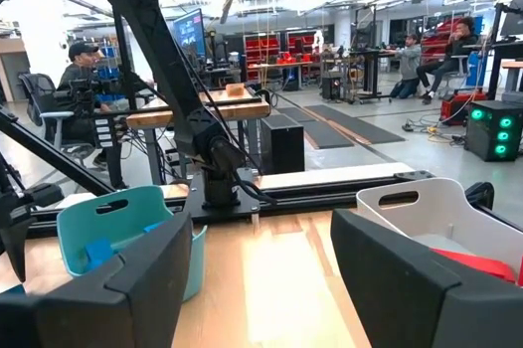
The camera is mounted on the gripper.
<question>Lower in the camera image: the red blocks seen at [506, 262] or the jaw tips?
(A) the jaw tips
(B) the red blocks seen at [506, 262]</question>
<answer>B</answer>
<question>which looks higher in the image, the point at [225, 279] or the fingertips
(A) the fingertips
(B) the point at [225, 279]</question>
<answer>A</answer>
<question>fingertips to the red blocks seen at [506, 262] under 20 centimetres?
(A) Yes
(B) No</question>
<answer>B</answer>
